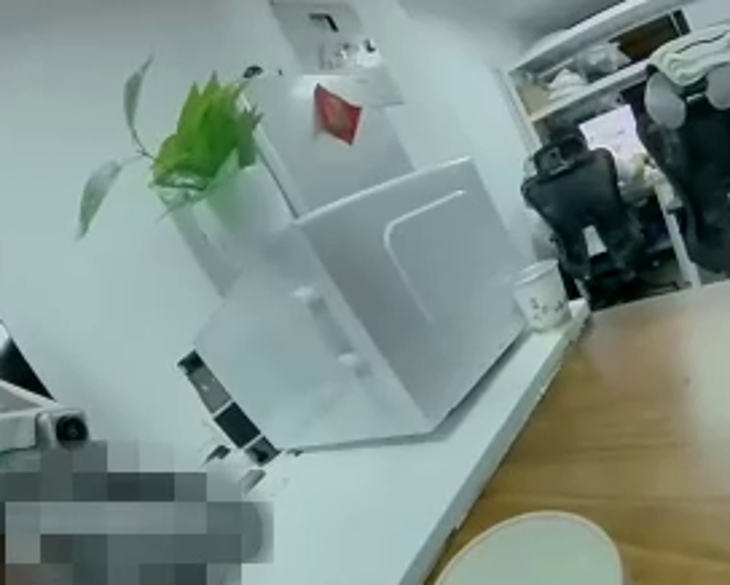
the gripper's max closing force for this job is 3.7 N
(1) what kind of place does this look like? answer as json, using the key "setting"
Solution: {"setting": "an indoor room that looks like an office, with desk chairs and shelves"}
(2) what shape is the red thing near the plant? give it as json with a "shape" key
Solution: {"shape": "roughly square"}
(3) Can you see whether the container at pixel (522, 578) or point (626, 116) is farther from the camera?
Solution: The more distant is point (626, 116).
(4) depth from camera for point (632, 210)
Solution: 2.09 m or so.
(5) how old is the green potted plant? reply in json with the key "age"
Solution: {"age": "can't tell from the photo"}
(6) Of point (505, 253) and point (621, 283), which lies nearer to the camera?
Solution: point (505, 253)
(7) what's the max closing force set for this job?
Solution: 3.7 N
